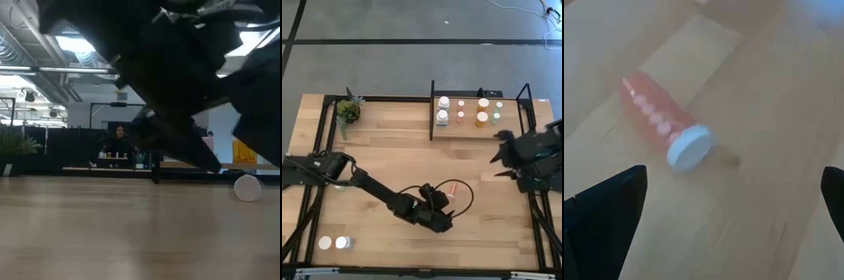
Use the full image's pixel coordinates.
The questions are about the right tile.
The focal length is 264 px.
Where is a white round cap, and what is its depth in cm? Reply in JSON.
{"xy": [690, 146], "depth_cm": 13.6}
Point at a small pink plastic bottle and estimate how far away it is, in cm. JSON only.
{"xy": [656, 117], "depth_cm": 15.7}
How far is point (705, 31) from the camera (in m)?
0.211
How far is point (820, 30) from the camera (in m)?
0.219
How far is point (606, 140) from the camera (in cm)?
15.5
